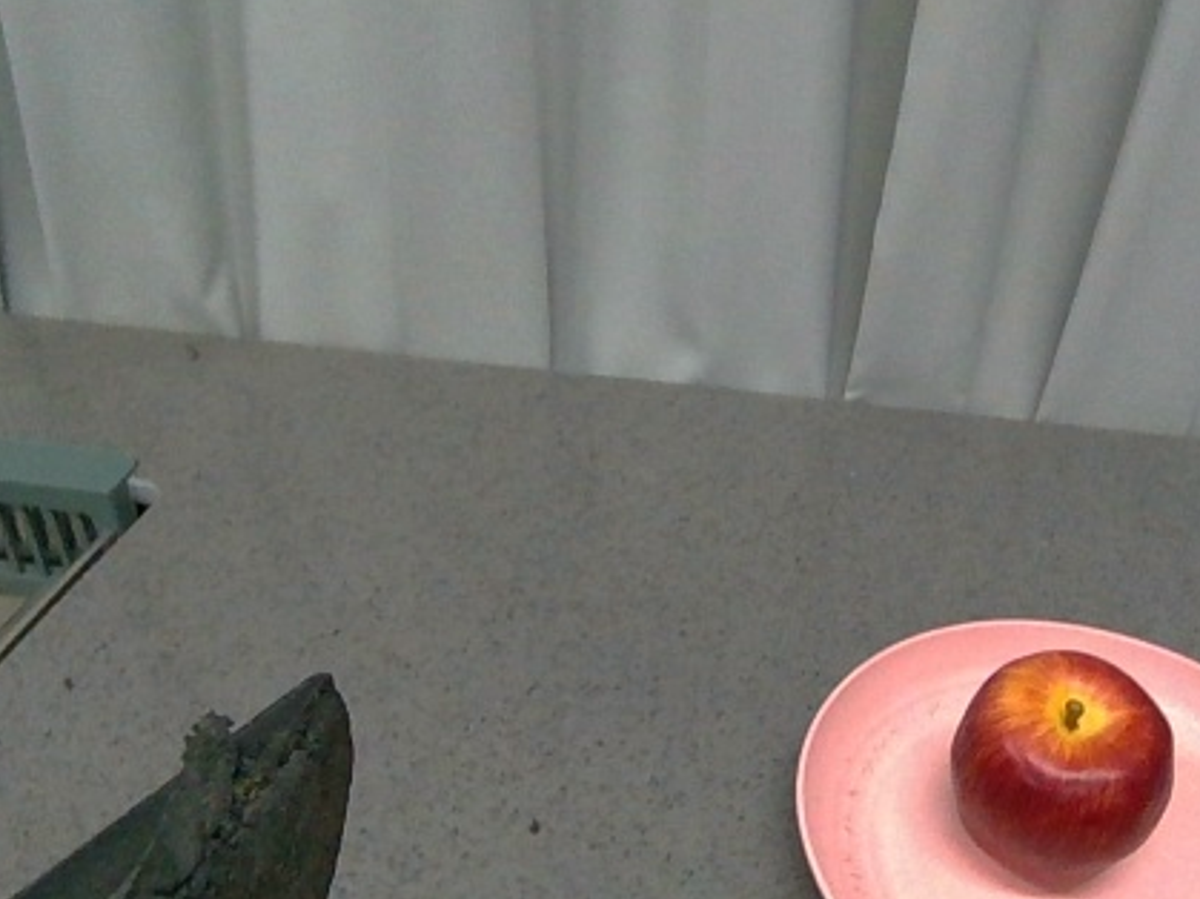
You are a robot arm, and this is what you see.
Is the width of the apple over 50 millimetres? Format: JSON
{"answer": true}
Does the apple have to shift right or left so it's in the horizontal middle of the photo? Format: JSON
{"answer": "left"}
